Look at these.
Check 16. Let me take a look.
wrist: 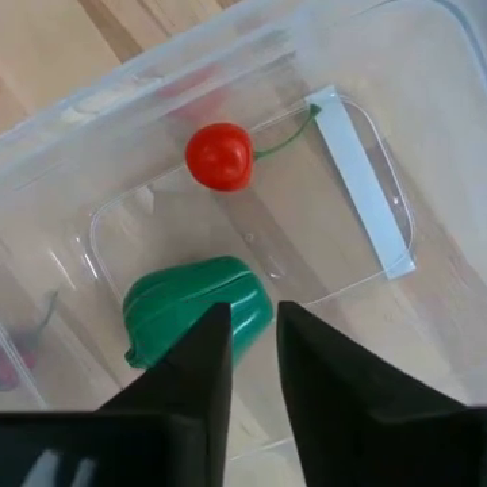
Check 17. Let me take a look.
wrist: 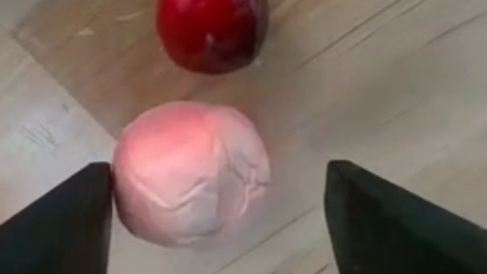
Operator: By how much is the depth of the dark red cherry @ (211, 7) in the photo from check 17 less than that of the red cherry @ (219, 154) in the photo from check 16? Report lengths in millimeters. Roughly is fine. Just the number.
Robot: 64
